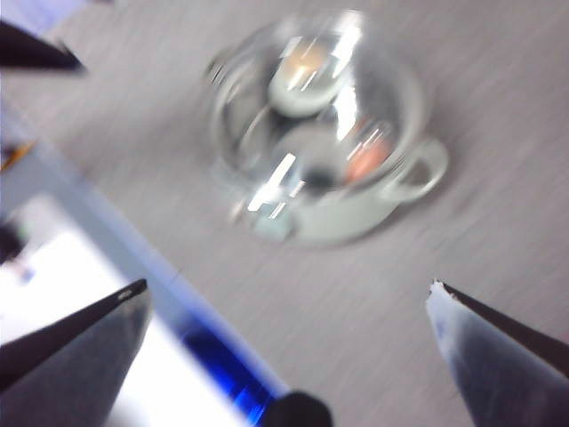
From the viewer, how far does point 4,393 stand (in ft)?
0.233

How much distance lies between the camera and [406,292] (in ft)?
1.550

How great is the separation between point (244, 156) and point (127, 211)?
0.602ft

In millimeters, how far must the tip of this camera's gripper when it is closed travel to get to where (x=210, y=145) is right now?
328

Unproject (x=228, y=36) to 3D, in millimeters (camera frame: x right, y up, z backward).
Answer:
(-109, 300, -689)

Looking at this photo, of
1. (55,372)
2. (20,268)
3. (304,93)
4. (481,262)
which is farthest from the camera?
(20,268)

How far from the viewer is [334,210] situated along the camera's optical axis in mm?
404

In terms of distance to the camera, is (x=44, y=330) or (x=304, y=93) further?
(x=304, y=93)

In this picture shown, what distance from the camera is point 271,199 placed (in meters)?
0.397

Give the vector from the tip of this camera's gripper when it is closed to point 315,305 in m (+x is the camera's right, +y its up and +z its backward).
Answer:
(0.028, -0.086, -0.344)

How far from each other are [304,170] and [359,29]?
0.586 feet

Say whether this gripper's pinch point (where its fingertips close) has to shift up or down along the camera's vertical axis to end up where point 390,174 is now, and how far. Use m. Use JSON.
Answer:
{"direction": "up", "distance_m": 0.063}

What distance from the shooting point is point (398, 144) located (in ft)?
1.352

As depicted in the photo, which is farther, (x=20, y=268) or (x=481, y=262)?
(x=20, y=268)

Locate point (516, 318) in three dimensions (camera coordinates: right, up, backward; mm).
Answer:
(250, -118, -447)

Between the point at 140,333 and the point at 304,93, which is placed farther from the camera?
the point at 304,93

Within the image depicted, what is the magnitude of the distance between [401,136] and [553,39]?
1.259 feet

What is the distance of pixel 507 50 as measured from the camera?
0.606 meters

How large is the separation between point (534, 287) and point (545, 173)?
15.5 centimetres

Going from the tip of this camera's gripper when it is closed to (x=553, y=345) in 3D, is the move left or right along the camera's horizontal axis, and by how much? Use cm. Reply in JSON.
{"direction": "right", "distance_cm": 5.8}

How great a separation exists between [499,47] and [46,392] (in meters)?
0.703

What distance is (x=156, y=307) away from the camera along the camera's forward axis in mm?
499

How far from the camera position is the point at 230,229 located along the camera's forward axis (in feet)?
1.745

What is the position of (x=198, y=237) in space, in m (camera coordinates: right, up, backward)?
(-0.123, -0.034, -0.531)

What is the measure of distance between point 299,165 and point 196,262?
0.185 metres

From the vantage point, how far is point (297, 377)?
446 mm

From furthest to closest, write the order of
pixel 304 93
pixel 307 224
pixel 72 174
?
pixel 72 174 → pixel 307 224 → pixel 304 93
